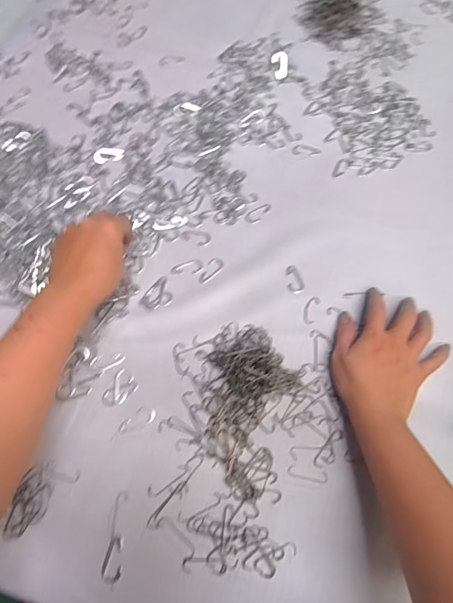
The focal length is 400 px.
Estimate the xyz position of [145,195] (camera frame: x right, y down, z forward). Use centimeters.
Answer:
(-10.7, -14.1, 52.7)

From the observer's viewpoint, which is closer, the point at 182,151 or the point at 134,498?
the point at 134,498

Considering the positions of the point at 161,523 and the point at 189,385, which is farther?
the point at 189,385

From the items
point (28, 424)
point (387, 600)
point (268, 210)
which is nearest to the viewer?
point (28, 424)

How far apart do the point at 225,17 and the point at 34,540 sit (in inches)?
31.11

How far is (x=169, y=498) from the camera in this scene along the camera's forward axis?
1.261ft

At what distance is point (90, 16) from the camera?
67.0 centimetres

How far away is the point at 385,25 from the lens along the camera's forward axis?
0.679 metres

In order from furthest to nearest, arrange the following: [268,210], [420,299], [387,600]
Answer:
1. [268,210]
2. [420,299]
3. [387,600]

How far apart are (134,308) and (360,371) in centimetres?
25.7

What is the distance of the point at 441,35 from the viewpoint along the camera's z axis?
2.196 ft

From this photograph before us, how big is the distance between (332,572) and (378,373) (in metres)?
0.188

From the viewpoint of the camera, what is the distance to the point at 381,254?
501mm

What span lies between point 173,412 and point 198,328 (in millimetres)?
96

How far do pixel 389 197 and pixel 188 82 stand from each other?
0.348m

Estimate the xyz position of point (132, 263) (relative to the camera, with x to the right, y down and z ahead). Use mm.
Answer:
(-115, -47, 485)

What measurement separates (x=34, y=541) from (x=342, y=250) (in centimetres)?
45.2

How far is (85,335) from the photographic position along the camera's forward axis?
17.63 inches

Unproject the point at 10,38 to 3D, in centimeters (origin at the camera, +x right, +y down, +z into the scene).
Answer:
(-34.5, -42.1, 63.5)

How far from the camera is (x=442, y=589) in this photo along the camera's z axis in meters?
0.269

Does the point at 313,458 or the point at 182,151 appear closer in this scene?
the point at 313,458

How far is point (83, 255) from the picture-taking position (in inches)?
15.03

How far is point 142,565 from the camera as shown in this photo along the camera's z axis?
0.361 metres
